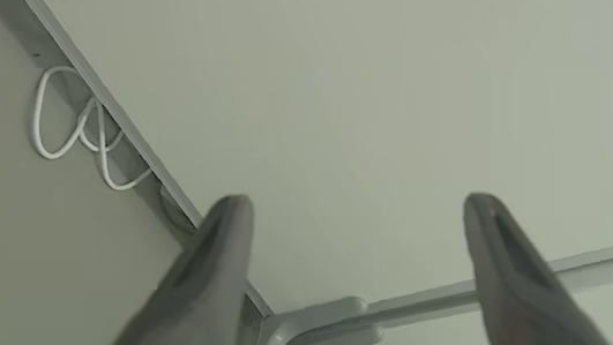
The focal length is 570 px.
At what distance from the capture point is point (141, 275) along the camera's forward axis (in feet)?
2.777

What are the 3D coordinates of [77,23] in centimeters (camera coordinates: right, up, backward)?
(-27.6, 18.3, -72.4)

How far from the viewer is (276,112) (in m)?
0.757

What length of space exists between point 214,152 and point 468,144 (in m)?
0.351

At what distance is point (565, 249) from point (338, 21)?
48.8cm

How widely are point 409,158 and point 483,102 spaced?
0.129 meters

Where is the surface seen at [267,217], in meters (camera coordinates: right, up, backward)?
(-0.056, -0.067, -0.864)

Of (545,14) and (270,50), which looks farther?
(270,50)

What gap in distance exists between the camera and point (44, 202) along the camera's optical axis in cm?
73.3

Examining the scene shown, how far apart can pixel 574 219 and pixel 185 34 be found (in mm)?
593

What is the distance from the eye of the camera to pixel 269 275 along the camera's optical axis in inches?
36.93

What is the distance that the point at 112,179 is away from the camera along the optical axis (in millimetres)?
850

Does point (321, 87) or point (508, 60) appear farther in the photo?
point (321, 87)

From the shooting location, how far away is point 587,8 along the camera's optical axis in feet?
2.002

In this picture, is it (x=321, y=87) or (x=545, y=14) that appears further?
(x=321, y=87)

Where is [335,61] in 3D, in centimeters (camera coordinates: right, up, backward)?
(3.8, 13.8, -69.9)

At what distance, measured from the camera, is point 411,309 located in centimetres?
94.3

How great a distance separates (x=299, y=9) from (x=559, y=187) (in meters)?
0.430

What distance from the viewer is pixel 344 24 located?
2.198ft

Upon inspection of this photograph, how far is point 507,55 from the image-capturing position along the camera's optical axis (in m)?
0.659

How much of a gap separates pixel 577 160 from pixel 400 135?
0.806ft
